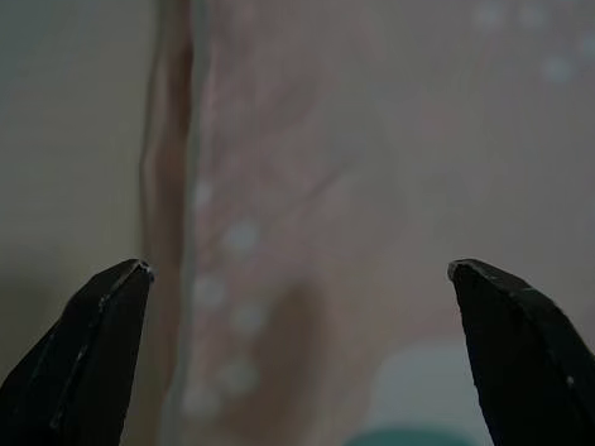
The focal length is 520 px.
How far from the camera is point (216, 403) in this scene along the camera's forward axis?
172 mm

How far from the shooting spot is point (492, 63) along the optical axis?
21.1 cm

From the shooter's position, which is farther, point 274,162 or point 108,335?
point 274,162

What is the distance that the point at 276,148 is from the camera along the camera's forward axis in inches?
7.88

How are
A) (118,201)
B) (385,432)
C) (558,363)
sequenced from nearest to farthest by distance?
(558,363) < (385,432) < (118,201)

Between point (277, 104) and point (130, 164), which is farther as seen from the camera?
point (130, 164)

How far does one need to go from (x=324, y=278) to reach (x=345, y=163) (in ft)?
0.144

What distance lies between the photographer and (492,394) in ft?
0.312

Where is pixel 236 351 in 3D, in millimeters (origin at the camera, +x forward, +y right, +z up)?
(174, -21, -44)

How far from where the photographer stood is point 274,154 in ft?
0.653

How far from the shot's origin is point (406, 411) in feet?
0.518

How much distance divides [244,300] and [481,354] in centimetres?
9.4

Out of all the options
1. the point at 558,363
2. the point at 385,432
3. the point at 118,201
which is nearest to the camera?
the point at 558,363

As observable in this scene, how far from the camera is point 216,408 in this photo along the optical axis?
17.2cm

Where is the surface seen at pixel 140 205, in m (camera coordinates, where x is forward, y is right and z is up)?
(0.307, -0.095, 0.011)

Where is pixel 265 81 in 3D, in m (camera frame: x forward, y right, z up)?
(0.215, -0.013, 0.059)

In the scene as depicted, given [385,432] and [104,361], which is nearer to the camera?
[104,361]

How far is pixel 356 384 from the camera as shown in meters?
0.162

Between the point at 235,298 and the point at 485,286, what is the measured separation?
9.9cm

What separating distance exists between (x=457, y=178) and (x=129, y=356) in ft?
0.433

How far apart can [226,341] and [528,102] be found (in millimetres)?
146

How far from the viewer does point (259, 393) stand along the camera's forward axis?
6.67 inches

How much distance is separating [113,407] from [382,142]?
0.138m
